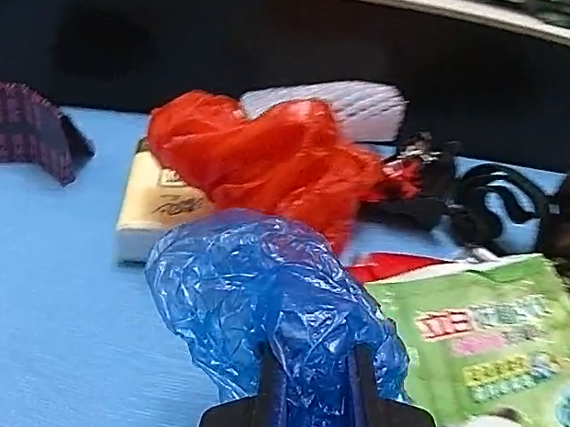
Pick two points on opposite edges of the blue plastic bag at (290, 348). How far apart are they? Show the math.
Actual size: about 4.3 cm
Endpoints: (219, 394), (371, 298)
Apparent size = sqrt((371 - 219)^2 + (394 - 298)^2) = 180 px
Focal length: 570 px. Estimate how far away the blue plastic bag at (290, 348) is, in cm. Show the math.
Depth = focal length * actual size / apparent size = 570 * 4.3 / 180 = 13.6 cm
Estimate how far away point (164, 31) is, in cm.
32.3
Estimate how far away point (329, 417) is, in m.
0.114
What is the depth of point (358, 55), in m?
0.328
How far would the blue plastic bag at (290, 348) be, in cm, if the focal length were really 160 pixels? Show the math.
Depth = focal length * actual size / apparent size = 160 * 4.3 / 180 = 3.8 cm
